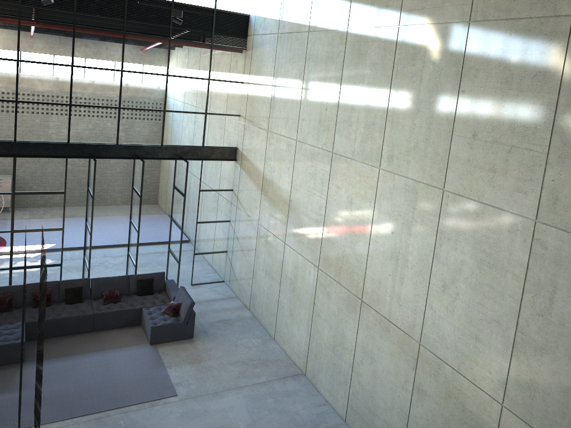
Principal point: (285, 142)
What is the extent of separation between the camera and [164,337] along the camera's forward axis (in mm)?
10395

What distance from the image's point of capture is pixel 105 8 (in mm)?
11193

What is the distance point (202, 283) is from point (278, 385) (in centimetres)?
468

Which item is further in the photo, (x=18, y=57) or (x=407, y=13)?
(x=18, y=57)

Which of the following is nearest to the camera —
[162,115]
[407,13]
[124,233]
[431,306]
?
[431,306]

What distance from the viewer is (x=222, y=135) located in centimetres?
1304

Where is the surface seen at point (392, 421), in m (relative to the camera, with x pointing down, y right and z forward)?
(4.28, 1.64, 7.52)

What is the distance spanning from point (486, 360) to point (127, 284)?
8.26 metres

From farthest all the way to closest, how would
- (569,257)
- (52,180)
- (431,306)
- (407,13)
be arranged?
(52,180) → (407,13) → (431,306) → (569,257)

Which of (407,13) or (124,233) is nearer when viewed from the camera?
(407,13)

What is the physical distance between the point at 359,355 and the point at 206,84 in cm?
744

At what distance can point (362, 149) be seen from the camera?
8.40 meters

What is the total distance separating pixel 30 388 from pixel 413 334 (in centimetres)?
666

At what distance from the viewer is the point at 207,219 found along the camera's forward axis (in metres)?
13.2

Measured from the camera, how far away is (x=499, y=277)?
19.5ft

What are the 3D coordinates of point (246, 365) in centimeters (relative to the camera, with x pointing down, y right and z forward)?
(454, -79, 996)

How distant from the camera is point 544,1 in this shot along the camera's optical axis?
5.54 m

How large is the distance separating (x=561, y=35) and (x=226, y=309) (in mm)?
9789

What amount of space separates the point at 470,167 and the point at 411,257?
5.71ft

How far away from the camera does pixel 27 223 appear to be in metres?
11.2

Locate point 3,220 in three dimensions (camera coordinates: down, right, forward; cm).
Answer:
(174, -631, 1093)

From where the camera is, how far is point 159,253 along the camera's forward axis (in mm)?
15344

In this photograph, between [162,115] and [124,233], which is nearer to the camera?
[162,115]
